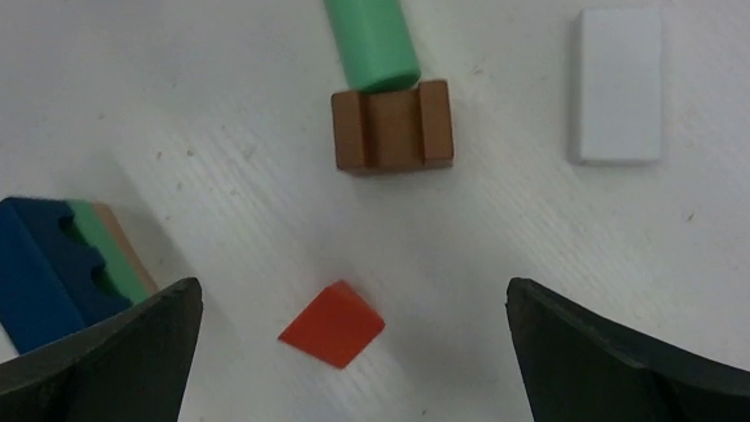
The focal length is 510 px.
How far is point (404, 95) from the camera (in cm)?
19.9
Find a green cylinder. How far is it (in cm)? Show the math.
Pixel: (371, 33)
Opposite edges: (331, 25), (398, 5)
Size in the image = sqrt((398 - 331)**2 + (25 - 5)**2) = 70 px
Physical size ~ 2.8 cm
Distance from the camera = focal length * physical size / size in the image = 510 * 2.8 / 70 = 20.4 cm
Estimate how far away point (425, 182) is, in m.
0.219
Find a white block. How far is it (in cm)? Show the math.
Pixel: (617, 104)
Opposite edges: (615, 9), (615, 163)
Size in the image = 163 - 9 = 154 px
Physical size ~ 6.0 cm
Distance from the camera = focal length * physical size / size in the image = 510 * 6.0 / 154 = 19.9 cm
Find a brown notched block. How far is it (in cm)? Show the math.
Pixel: (397, 130)
Opposite edges: (334, 134), (450, 122)
Size in the image = sqrt((450 - 334)**2 + (134 - 122)**2) = 117 px
Physical size ~ 4.4 cm
Distance from the camera = focal length * physical size / size in the image = 510 * 4.4 / 117 = 19.2 cm
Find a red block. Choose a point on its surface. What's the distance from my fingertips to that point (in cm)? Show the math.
Where the fingertips would meet: at (358, 278), depth ~ 14.9 cm
Red block: at (336, 326), depth ~ 20.8 cm
Ahead = object depth - fingertip depth = 20.8 - 14.9 = 5.9 cm
Right of the fingertips ~ -0.9 cm
Down from the fingertips ~ 2.7 cm
Total distance = sqrt(ahead**2 + right**2 + down**2) = sqrt(5.9**2 + (-0.9)**2 + 2.7**2) = 6.6 cm
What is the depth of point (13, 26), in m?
0.256
